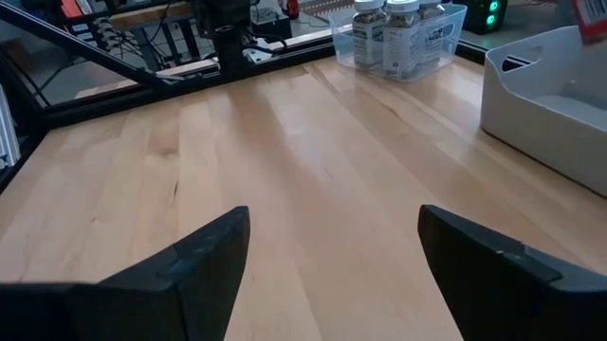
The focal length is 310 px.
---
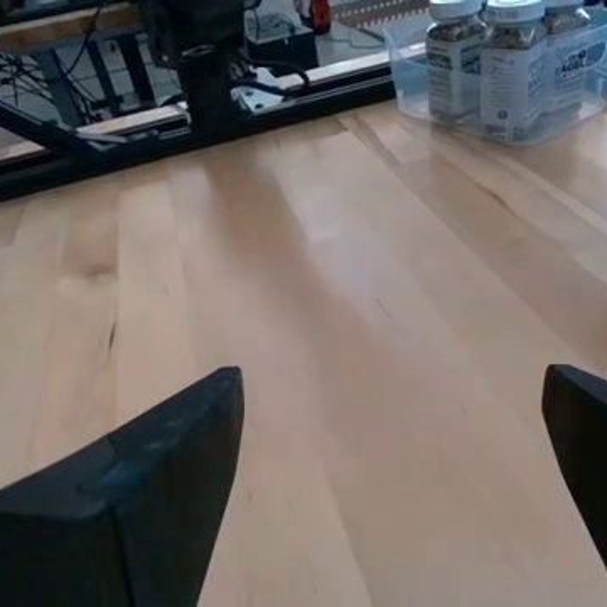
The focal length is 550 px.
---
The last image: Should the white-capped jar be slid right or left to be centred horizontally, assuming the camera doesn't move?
left

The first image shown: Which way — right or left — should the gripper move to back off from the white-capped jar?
left

